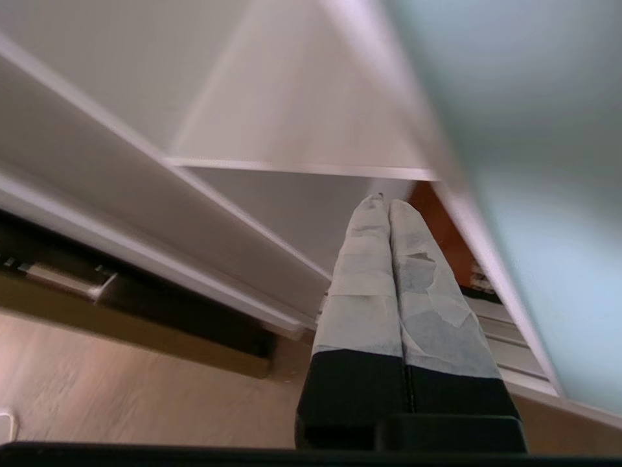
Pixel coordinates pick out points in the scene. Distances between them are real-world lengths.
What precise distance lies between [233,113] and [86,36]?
179 mm

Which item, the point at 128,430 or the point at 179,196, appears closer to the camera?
the point at 179,196

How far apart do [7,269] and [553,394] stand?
32.10 inches

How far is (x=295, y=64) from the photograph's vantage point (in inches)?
19.74

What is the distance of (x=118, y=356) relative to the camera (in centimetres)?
129.6

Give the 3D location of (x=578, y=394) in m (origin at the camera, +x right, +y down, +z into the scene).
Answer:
(0.378, 0.227, 0.553)

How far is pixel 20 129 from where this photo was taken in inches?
18.58

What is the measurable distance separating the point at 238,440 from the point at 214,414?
9.5 centimetres

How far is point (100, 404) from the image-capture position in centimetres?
124.3

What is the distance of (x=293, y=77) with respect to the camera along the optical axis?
49.1cm

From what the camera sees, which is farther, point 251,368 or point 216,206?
point 251,368

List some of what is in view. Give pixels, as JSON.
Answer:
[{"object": "door", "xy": [610, 195]}]

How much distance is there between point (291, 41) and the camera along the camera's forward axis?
0.533 m

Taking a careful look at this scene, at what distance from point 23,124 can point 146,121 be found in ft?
0.434

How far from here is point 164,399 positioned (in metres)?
1.123

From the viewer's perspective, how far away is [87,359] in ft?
4.465

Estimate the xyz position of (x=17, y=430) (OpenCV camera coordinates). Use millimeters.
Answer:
(-932, 628, 1395)

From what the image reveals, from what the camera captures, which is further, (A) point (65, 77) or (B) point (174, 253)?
(B) point (174, 253)
